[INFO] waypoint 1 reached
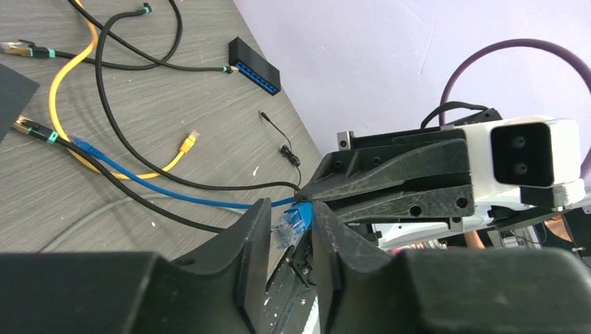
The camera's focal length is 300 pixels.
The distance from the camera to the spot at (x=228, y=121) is 567 mm.
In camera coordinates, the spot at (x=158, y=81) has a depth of 463 mm.
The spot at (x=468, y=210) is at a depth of 201 mm.
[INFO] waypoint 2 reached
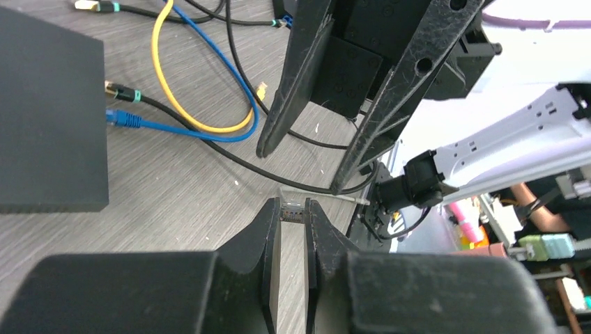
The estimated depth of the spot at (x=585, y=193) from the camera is 876 mm.
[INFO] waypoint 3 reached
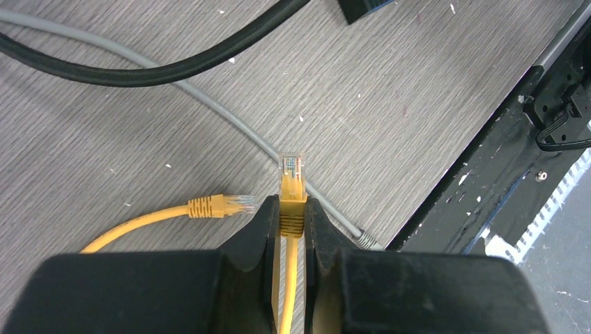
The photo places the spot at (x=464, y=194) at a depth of 271 mm.
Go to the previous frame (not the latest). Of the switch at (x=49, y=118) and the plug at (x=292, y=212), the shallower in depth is the plug.
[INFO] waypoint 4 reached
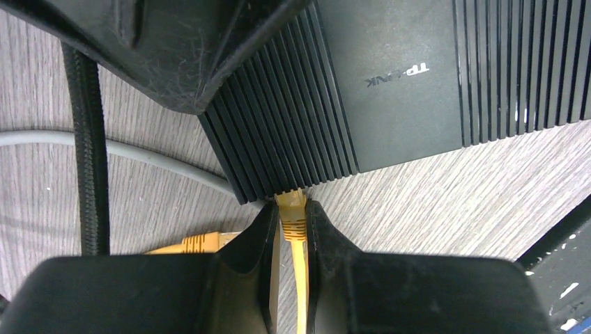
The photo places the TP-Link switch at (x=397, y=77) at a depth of 117 mm.
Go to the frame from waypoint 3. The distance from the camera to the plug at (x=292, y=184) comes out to 134 mm.
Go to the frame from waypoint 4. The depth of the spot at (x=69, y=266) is 33 mm.
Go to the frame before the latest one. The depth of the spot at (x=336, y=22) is 216 mm.
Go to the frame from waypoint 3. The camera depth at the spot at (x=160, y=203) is 194 mm.
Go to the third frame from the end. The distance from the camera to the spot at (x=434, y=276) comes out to 33 mm.
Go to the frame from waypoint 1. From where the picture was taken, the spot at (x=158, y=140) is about 425 mm away.
